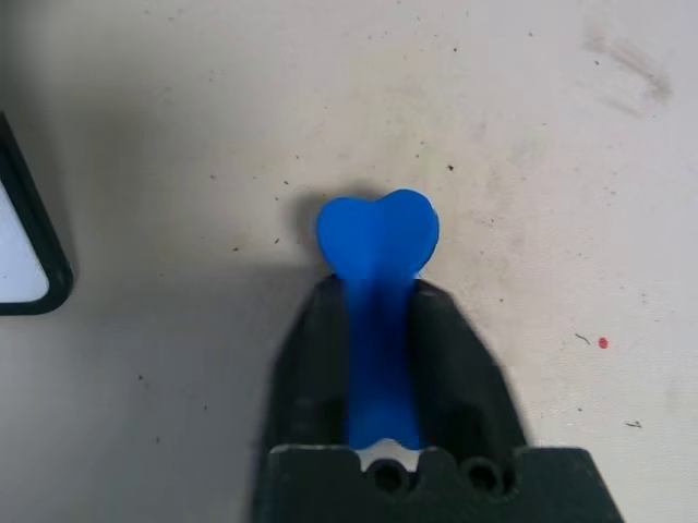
Depth comparison of the eraser located at (377, 263) and the surface at (529, 67): the farther is the surface at (529, 67).
A straight line from the eraser located at (377, 263) to the surface at (129, 118) would be 92 mm long.
The surface at (129, 118) is at a depth of 134 mm.
From the viewpoint of this photo, the surface at (552, 457) is 63 mm away.
The camera is separated from the surface at (272, 343) by 126 mm.
The surface at (255, 250) has a depth from the camera of 129 mm.
From where the picture was taken, the surface at (639, 229) is about 129 mm away.
